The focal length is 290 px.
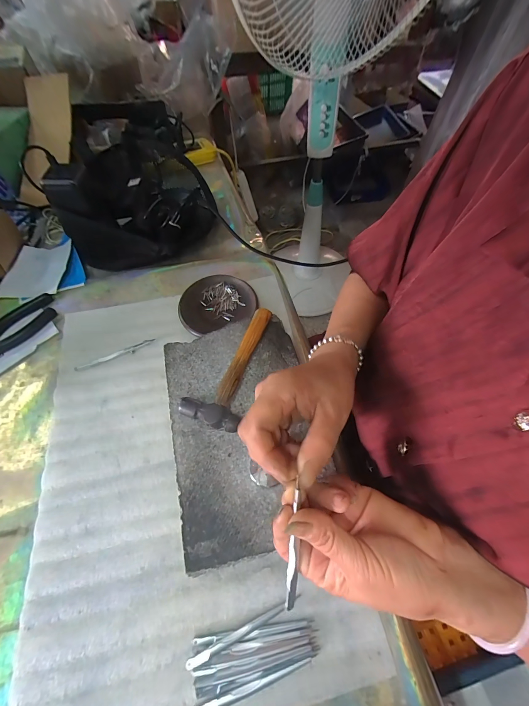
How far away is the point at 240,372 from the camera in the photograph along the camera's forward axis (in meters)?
0.32

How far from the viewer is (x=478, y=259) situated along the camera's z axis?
20.0 centimetres

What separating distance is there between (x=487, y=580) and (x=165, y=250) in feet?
1.76

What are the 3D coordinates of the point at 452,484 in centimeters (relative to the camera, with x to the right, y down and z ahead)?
(13.5, 9.5, 21.0)

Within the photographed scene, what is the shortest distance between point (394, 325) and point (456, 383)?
6.6cm

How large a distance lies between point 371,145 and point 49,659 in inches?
69.09

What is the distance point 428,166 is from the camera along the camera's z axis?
0.27 m

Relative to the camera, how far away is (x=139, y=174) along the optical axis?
1.973ft

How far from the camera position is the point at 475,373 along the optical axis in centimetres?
20.7

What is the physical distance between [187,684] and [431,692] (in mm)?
208

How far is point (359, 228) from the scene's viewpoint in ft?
4.49

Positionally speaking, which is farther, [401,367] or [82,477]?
[82,477]

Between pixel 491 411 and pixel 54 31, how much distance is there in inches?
40.98

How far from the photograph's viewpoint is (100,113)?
64.8cm

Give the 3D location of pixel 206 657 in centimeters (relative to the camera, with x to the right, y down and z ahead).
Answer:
(-4.9, 26.1, 24.9)

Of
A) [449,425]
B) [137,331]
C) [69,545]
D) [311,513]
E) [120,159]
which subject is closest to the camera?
[311,513]

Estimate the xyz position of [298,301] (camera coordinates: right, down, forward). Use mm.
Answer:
(127, -196, 1098)

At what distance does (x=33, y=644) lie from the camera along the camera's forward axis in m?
0.26

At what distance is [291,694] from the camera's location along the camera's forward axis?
0.804ft

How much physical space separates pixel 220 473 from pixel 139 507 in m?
0.11

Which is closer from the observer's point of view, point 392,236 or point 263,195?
point 392,236

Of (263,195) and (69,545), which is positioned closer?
(69,545)

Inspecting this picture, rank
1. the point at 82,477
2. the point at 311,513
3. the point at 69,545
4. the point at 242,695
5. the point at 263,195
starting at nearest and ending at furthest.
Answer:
1. the point at 311,513
2. the point at 242,695
3. the point at 69,545
4. the point at 82,477
5. the point at 263,195
